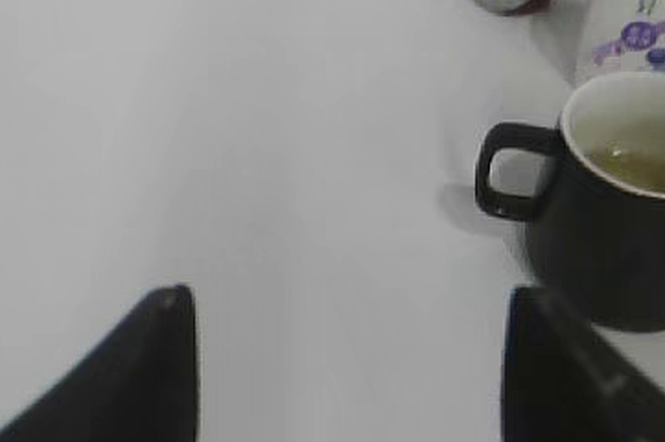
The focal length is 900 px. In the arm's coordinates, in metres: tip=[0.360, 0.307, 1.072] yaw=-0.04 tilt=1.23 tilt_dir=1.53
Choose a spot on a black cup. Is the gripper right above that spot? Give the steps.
Black cup: pixel (654, 196)
Spot straight below the gripper: below the picture
Offset right in the picture ≈ 0.130 m
Offset up in the picture ≈ 0.185 m
Picture right, in the arm's axes = (cos(yaw), sin(yaw)) = (cos(-0.04), sin(-0.04)) = (0.999, -0.040)
Picture up, in the arm's axes = (-sin(yaw), cos(yaw)) = (0.040, 0.999)
Move = offset right * picture right + offset up * picture up = 0.130 * (0.999, -0.040) + 0.185 * (0.040, 0.999) = (0.137, 0.180) m
New position = tip + move = (0.360, 0.307) + (0.137, 0.180) = (0.497, 0.487) m
Length of the move = sqrt(0.137^2 + 0.180^2) = 0.226 m
Lined up (within 0.02 m)? 0.226 >= 0.02, so no
